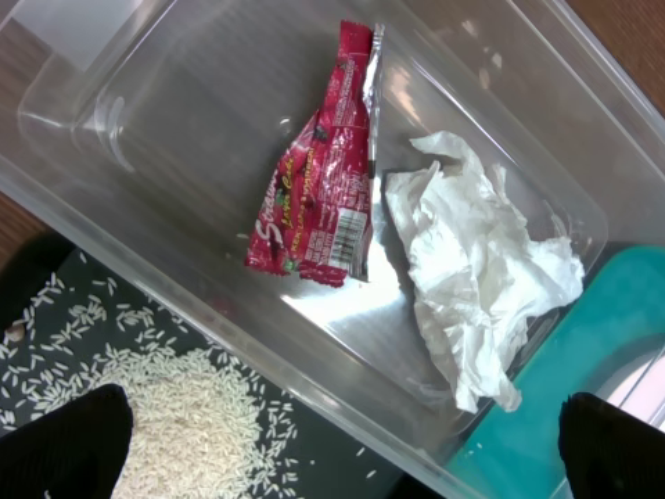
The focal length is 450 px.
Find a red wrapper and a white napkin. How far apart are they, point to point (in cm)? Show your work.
Red wrapper: at (316, 194), depth ≈ 24.9 cm
White napkin: at (478, 283), depth ≈ 25.8 cm
Difference in the image plane ≈ 10.5 cm
Depth difference = 25.8 − 24.9 = 0.9 cm
Distance = √(difference in the image plane² + depth difference²) = √(10.5² + 0.9²) = 10.5 cm
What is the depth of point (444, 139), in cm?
24.7
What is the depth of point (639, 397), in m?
0.220
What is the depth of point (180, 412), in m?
0.264
